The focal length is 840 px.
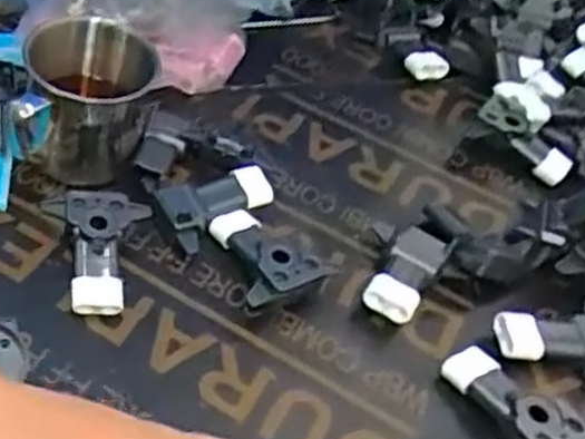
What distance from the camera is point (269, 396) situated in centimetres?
42.4

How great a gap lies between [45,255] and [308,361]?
0.149 metres

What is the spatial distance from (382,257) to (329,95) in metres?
0.154

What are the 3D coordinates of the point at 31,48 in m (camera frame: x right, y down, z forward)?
(-0.149, -0.099, 0.466)

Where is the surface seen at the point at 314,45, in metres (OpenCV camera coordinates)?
(0.014, -0.132, 0.656)

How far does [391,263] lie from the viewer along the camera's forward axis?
499 mm

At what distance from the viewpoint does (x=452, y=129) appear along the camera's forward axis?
24.78 inches

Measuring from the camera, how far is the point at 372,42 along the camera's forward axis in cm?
66.7

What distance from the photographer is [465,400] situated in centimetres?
45.7

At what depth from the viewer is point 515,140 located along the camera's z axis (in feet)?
1.975

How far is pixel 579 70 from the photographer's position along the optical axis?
66.8 cm

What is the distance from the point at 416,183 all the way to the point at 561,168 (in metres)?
0.102

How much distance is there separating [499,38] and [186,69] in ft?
0.771

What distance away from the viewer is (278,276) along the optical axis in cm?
44.4

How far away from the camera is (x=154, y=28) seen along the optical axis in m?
0.529

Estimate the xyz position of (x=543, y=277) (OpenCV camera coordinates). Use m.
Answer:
(0.139, 0.033, 0.533)

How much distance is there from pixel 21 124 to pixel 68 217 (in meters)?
0.057

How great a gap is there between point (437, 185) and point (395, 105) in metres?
0.087
